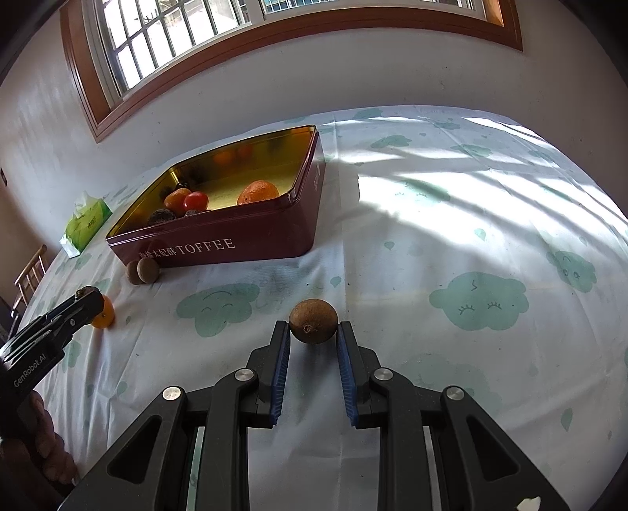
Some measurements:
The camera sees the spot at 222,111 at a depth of 56.9 cm.
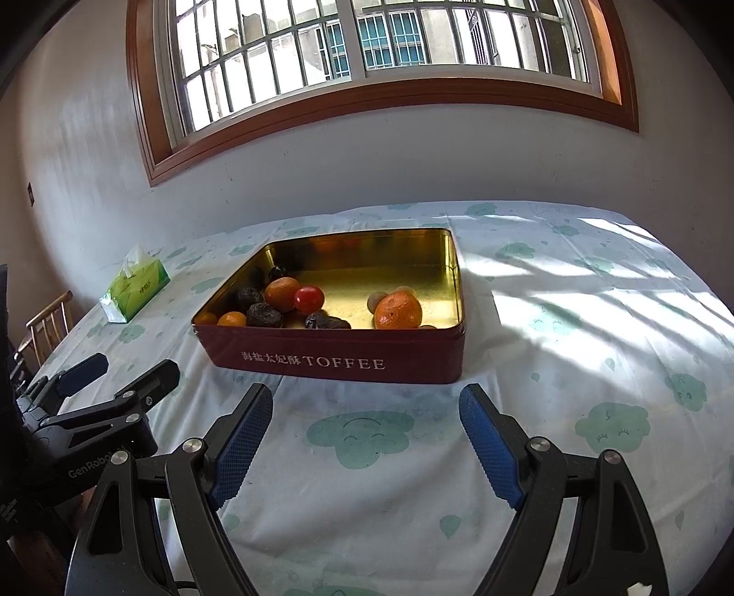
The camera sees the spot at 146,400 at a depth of 11.2 cm.
